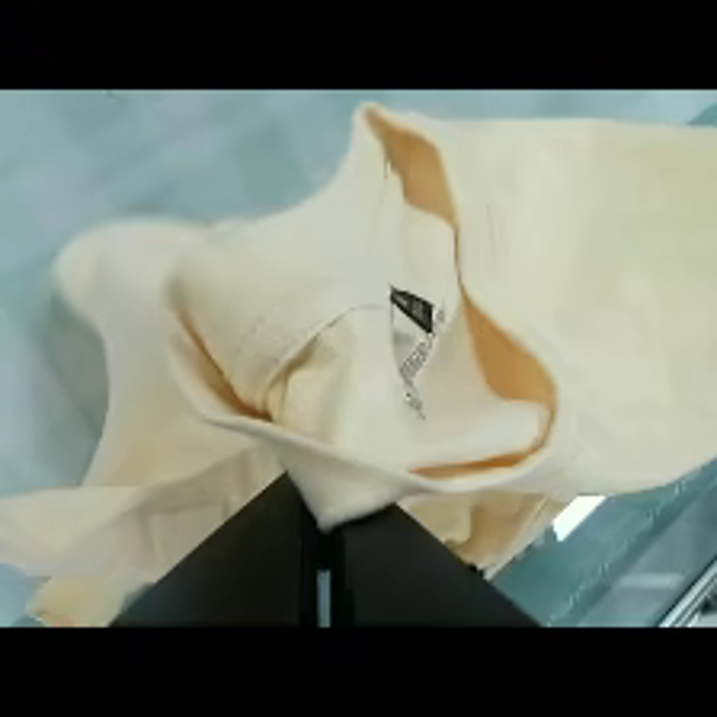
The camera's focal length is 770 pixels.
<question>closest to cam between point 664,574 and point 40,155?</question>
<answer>point 40,155</answer>
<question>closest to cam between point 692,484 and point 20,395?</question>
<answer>point 20,395</answer>
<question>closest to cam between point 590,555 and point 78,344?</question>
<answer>point 78,344</answer>
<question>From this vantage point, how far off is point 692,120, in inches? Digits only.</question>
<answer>25.2</answer>
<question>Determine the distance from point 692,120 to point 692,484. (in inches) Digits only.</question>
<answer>12.1</answer>
